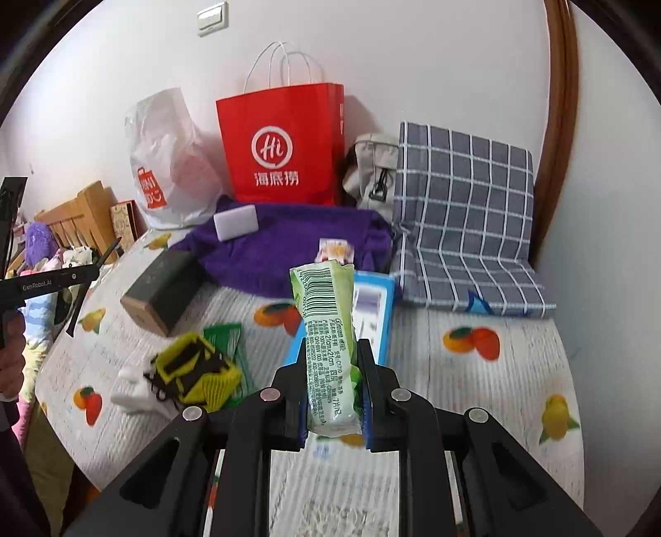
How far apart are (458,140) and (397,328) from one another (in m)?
0.315

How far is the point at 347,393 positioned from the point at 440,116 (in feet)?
1.833

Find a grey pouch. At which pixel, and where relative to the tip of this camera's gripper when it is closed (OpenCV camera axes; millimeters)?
[372,174], offset (66, -236, 313)

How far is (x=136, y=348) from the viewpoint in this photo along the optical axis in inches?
10.98

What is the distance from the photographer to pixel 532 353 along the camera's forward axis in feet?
0.856

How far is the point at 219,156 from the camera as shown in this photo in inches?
21.96

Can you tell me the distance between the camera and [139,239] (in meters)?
0.504

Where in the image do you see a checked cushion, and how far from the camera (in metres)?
[462,215], 0.375 metres

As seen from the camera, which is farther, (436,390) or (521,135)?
(521,135)

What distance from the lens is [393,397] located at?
7.4 cm

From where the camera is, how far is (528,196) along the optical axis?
0.342m

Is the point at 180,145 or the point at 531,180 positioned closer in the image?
the point at 531,180

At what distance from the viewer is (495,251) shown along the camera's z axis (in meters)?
0.387

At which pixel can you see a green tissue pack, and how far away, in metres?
(328, 330), 0.094 metres

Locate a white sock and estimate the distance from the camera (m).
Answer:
(134, 388), 0.229 m

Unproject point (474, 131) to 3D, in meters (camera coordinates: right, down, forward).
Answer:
(0.301, -0.326, 0.421)

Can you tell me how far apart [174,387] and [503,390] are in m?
0.364

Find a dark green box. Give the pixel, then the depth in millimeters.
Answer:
(161, 289), 285 millimeters

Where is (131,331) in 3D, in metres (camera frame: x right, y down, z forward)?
(-0.320, 0.079, 0.300)

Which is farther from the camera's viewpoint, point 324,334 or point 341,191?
point 341,191

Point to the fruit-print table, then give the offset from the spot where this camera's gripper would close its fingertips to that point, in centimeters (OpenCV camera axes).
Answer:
(495, 392), offset (18.3, 9.1, 10.2)

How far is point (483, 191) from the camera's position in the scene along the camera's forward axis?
14.02 inches

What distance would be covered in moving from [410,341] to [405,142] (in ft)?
0.953
